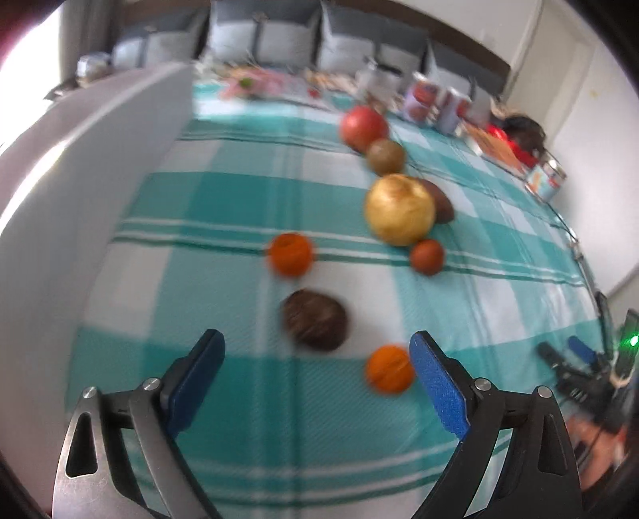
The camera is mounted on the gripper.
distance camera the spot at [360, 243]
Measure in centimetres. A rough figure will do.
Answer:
approx. 21 centimetres
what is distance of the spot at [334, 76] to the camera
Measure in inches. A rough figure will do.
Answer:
approx. 37 inches
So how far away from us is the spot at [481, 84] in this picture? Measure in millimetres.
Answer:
approx. 937 millimetres
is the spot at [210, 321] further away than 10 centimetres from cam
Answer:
yes
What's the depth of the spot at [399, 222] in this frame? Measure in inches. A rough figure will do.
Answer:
approx. 7 inches
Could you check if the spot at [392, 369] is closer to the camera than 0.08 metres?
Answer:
no
